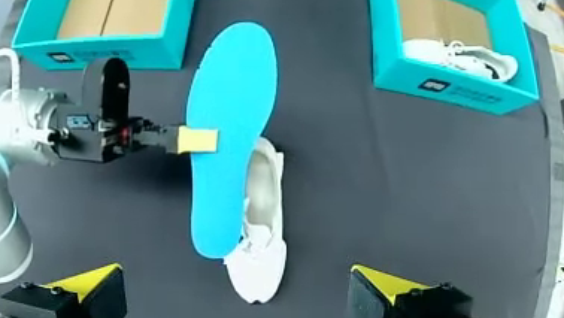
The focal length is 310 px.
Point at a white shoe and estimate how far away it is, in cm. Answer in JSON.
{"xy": [255, 263], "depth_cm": 48.7}
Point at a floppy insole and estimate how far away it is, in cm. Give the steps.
Location: (233, 91)
Edge pixels: (195, 245), (250, 23)
Apparent size = sqrt((250 - 195)**2 + (245 - 23)**2) = 229 px
Physical size ~ 25.1 cm
Depth = focal length * physical size / apparent size = 310 * 25.1 / 229 = 34.0 cm
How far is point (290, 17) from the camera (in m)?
0.620
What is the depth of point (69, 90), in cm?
63.9
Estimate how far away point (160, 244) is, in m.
0.580
